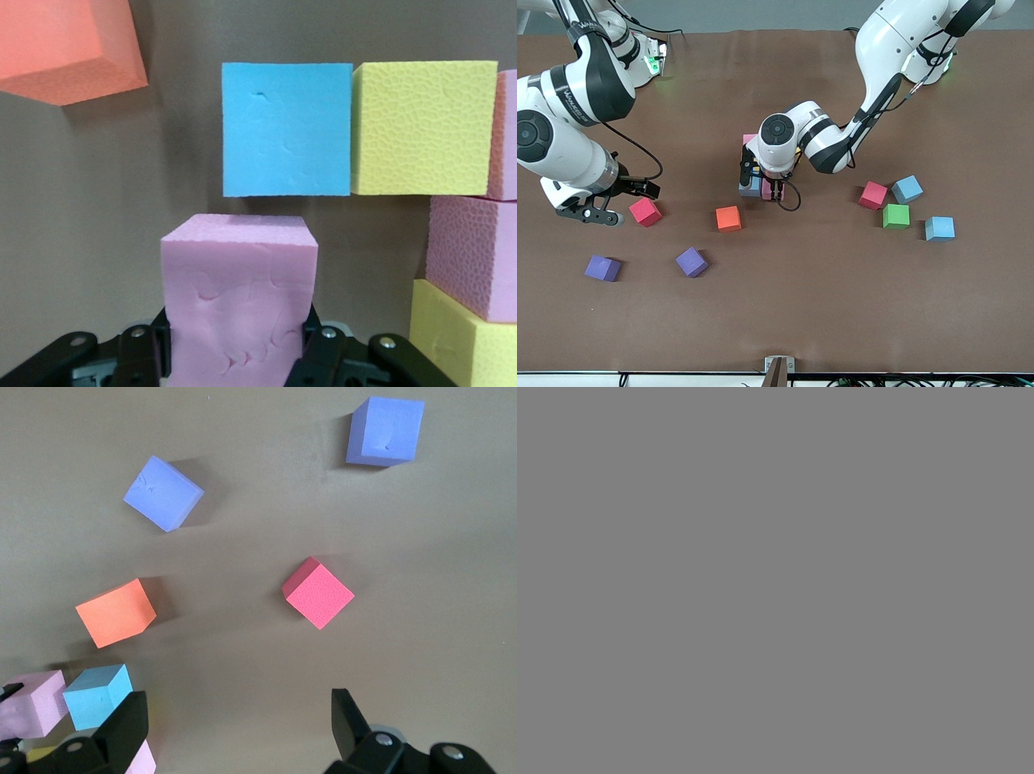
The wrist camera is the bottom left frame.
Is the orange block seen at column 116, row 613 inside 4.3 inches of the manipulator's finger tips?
no
